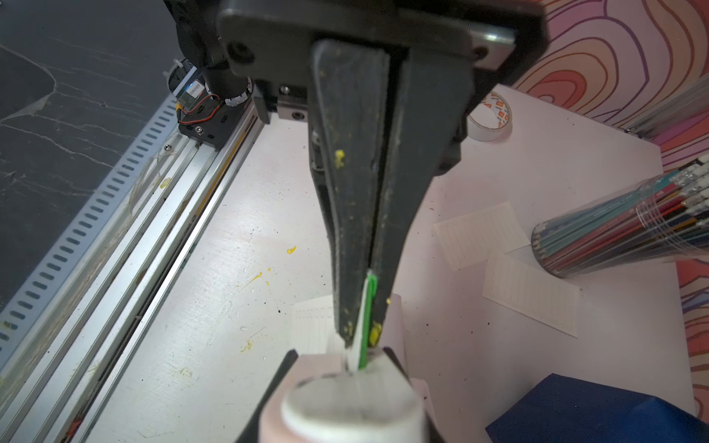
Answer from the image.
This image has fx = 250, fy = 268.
<question>How far away does the spot at (67,165) sit from the point where this was shot? In inches, please.</question>
<answer>13.5</answer>
<question>How far away does the spot at (363,314) sit from the point where this was shot? In inches, please.</question>
<answer>3.2</answer>
<question>How far away does the spot at (286,215) sit from the point where this was shot? In inches, please.</question>
<answer>14.1</answer>
